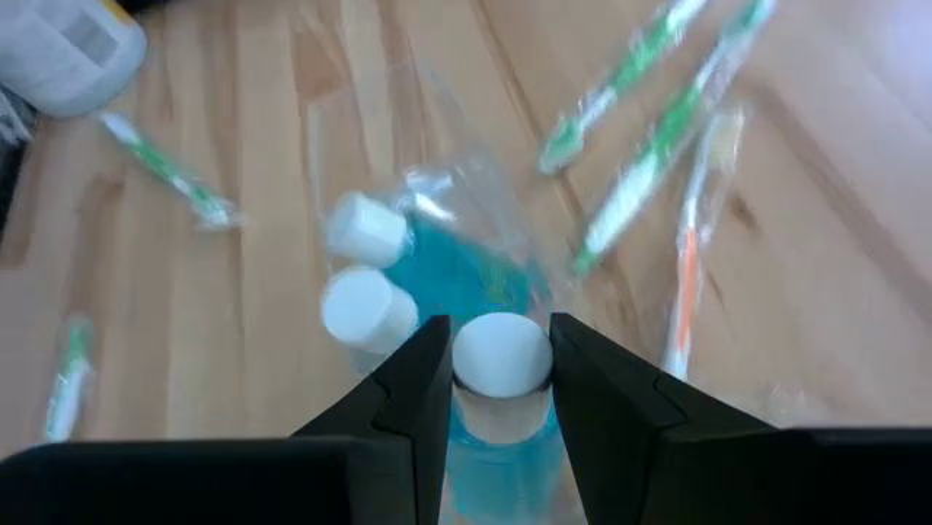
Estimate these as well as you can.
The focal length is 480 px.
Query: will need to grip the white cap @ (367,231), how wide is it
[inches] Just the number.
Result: 1.1
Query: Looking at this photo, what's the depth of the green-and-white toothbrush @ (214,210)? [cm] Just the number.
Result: 28.7
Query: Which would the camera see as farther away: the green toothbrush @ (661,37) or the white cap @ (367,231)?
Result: green toothbrush
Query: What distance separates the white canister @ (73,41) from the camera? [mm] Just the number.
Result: 336
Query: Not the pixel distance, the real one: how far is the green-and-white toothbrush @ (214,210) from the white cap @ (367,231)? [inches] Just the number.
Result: 7.1
